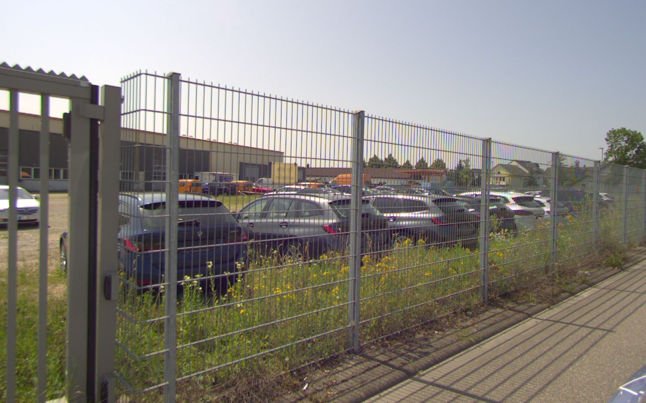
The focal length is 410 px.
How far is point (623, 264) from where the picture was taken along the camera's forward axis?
8.34 m

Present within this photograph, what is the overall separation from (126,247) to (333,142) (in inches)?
113

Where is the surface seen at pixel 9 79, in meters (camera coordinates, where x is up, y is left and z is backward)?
(0.63, 1.67, -2.08)

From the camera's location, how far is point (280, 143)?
9.47 feet

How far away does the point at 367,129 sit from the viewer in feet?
11.8

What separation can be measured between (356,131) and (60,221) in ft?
7.38

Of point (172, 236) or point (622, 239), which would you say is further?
point (622, 239)

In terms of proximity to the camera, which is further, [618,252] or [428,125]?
[618,252]

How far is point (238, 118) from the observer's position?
2700mm

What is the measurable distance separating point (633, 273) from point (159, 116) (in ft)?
28.5

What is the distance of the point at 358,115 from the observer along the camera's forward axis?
362cm

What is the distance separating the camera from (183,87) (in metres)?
2.42

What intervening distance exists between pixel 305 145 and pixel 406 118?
4.30 feet

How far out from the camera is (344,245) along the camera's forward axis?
648cm

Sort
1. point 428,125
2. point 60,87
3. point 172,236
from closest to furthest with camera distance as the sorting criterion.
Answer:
point 60,87 → point 428,125 → point 172,236

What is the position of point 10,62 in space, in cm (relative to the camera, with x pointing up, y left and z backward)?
(72, 170, -211)

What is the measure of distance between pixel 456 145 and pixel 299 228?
3.13 metres

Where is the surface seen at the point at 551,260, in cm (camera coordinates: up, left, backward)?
(-94, -377, -692)

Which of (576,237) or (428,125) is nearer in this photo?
(428,125)

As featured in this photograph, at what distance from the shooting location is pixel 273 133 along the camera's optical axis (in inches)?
114

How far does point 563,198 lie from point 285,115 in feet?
20.4

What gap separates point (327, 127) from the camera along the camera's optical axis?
10.4 feet

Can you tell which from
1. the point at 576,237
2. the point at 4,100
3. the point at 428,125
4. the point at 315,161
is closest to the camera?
the point at 4,100
